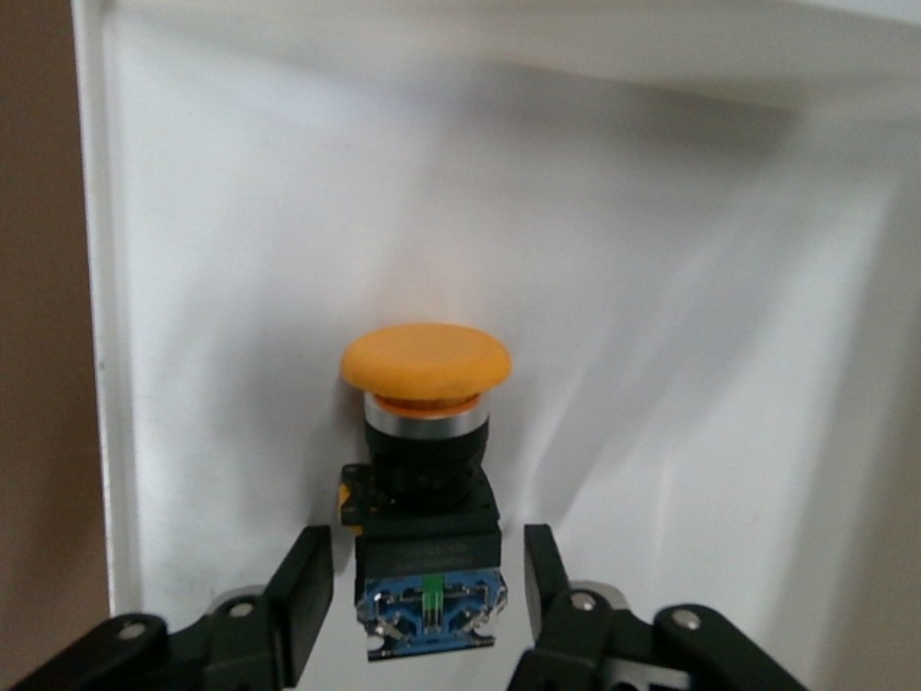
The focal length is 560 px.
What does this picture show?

It shows a push button with a rounded orange-yellow top and a black body in front of a white surface, with two black gripper fingers near it.

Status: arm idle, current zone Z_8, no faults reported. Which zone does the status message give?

Z_8

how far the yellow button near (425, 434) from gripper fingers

2.1 in

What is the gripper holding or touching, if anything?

The gripper isn't holding anything; its fingers are open on either side of the push button.

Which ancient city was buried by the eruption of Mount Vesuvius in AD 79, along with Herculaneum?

Pompeii

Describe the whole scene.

A push button with a wide orange-yellow cap, a silver ring and a black body sits in a white, box-like space with soft shadows on its surfaces. Its lower end has a blue part with a green piece in the middle, and black gripper fingers reach in from the bottom on either side. A plain brown surface is visible along the left edge.

